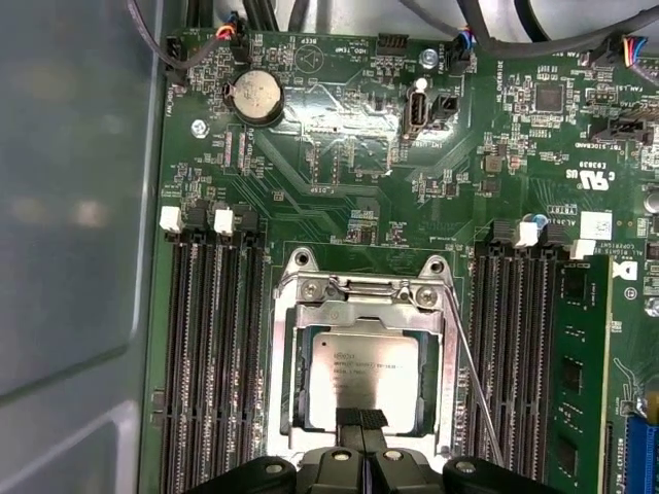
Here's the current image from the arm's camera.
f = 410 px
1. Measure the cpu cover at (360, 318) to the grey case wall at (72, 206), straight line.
Close to 4.2 inches.
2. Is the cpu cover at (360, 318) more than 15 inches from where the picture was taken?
no
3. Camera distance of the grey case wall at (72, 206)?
The camera is 4.8 inches from the grey case wall at (72, 206).
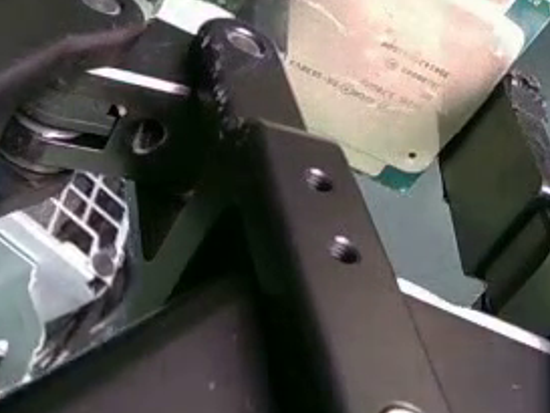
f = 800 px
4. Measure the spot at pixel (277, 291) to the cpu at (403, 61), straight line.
Close to 3.1 inches.
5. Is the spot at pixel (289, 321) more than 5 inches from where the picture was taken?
no
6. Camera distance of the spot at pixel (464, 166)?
The camera is 5.9 inches from the spot at pixel (464, 166).
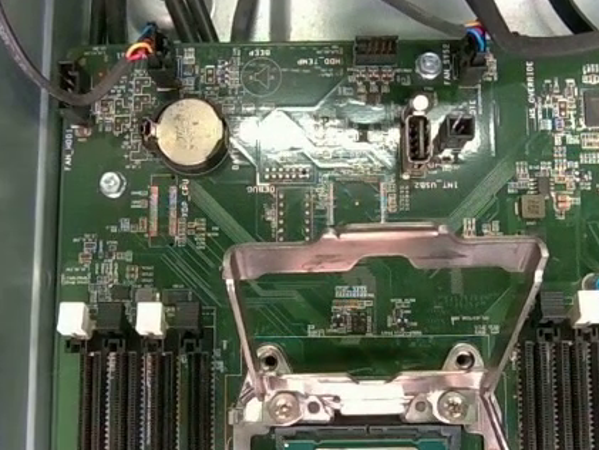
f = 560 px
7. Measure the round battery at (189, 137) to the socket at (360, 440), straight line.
Close to 3.9 inches.
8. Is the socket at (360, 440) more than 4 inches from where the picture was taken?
yes
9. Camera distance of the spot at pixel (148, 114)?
The camera is 6.9 inches from the spot at pixel (148, 114).
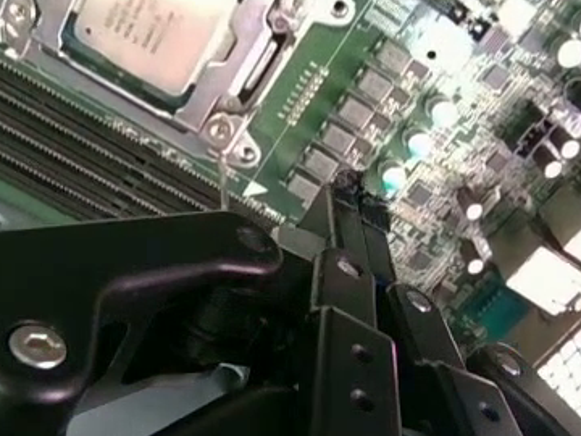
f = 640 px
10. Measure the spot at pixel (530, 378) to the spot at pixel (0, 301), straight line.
Close to 3.5 inches.
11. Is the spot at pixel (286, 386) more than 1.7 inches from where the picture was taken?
yes
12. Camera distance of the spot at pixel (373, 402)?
The camera is 3.2 inches from the spot at pixel (373, 402).
